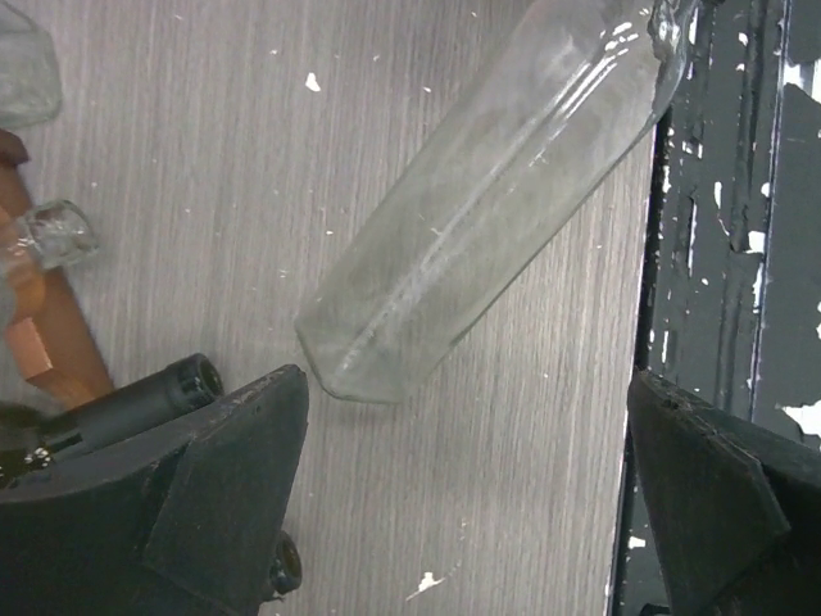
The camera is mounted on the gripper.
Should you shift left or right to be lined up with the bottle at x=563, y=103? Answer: For the bottle at x=563, y=103, it's right.
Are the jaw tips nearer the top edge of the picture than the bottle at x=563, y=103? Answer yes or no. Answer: No.
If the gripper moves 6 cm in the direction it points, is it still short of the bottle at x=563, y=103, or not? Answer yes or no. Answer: Yes.
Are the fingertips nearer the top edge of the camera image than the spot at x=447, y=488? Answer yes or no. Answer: Yes.
